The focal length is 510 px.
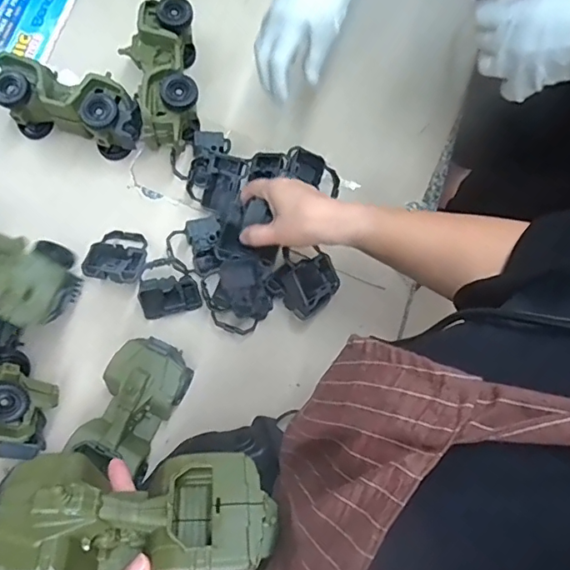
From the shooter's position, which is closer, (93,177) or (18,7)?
(93,177)

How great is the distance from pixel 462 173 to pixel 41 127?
2.977ft

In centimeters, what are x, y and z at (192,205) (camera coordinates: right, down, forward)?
(-11.9, -10.1, 65.2)

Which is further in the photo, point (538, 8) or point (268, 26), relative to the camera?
point (268, 26)

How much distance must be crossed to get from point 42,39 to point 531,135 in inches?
27.09

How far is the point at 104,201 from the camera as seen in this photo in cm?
65.6

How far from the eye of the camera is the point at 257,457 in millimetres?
490

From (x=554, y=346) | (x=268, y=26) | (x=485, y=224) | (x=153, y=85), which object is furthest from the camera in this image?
(x=153, y=85)

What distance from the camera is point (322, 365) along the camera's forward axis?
604mm

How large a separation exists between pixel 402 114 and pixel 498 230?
1.423 feet

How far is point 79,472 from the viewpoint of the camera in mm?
329

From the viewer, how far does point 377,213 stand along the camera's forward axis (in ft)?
1.498

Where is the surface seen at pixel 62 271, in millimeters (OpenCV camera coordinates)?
(-236, -14, 525)

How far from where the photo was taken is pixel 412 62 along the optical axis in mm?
744

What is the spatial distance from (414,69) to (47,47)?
0.515 meters

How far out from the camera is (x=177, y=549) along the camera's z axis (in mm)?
298

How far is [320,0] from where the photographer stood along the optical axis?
546 mm

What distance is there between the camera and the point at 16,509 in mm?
303

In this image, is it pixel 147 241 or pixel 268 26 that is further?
pixel 147 241

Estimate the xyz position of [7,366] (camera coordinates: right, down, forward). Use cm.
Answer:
(-28.5, 8.4, 49.8)

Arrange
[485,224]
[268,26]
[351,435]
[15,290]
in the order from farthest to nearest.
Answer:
[268,26], [15,290], [485,224], [351,435]

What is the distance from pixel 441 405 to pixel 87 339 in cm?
49.9

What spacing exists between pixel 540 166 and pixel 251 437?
0.574 meters
